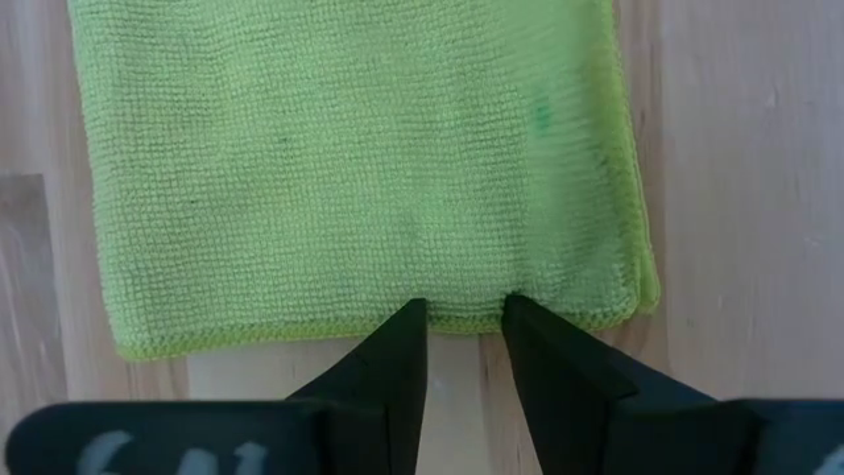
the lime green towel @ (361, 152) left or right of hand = left
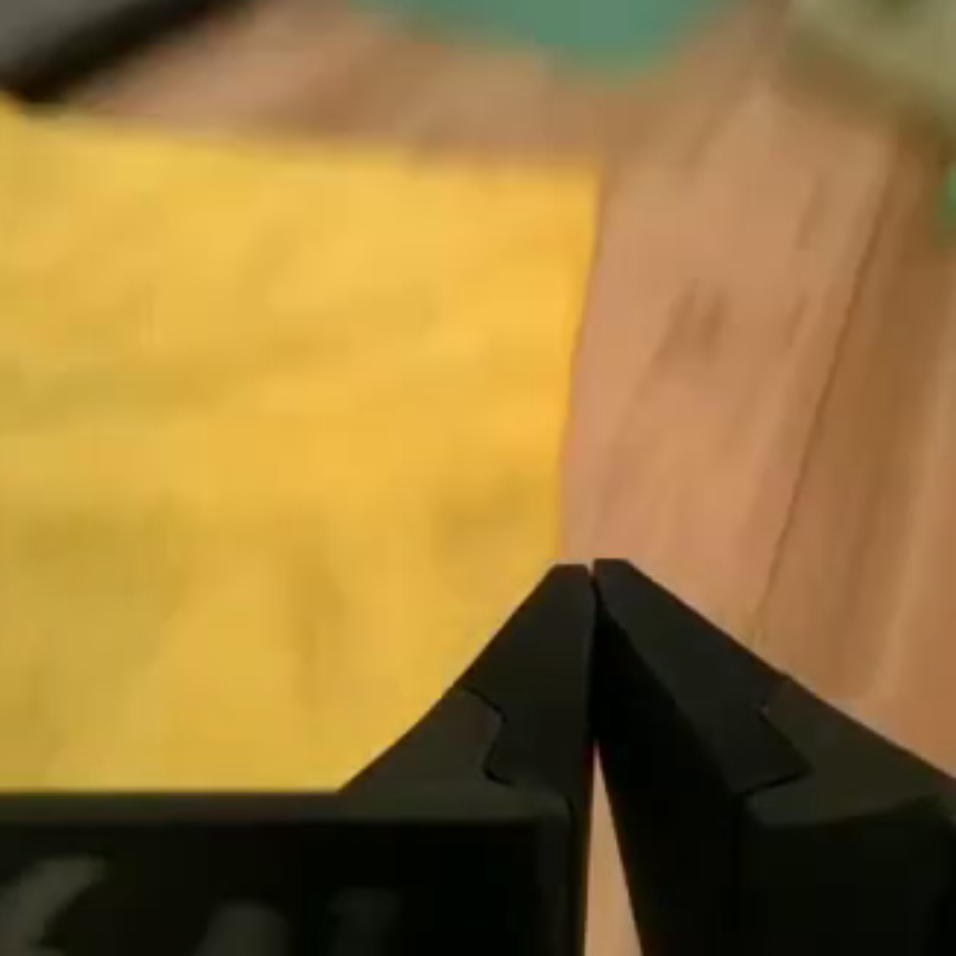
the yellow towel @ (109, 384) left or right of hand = left
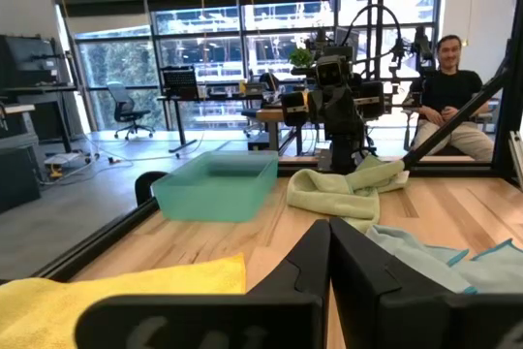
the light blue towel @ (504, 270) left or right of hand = right
